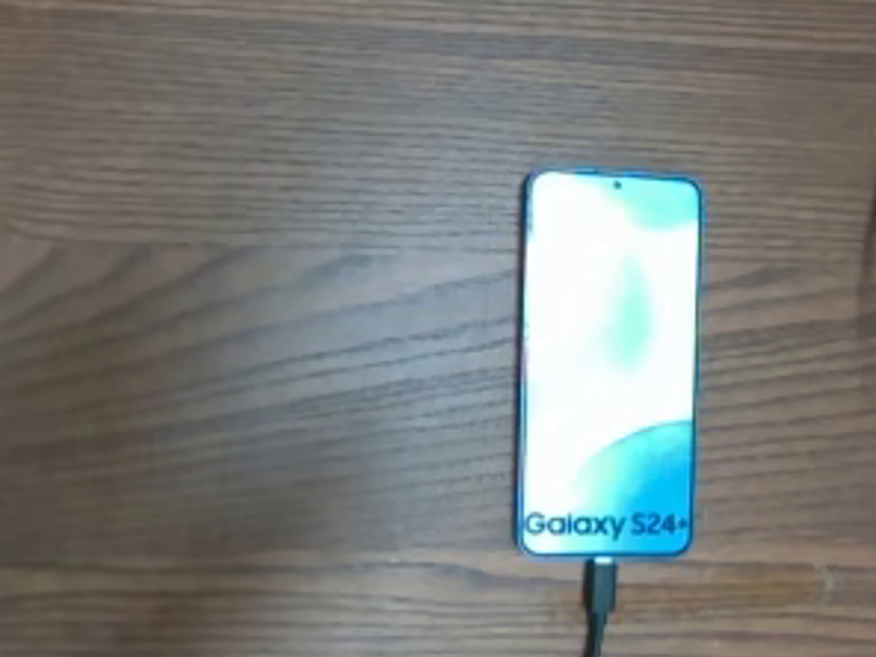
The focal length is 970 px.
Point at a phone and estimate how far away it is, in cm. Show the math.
Position in the image: (617, 220)
Edge pixels: (605, 553), (614, 171)
Size in pixels = √((614 − 605)² + (553 − 171)²) = 382 px
True size ≈ 15.7 cm
Depth = focal length × true size ÷ size in pixels = 970 × 15.7 ÷ 382 = 39.9 cm
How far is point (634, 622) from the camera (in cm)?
40.8
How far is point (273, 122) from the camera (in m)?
0.379
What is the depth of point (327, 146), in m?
0.382
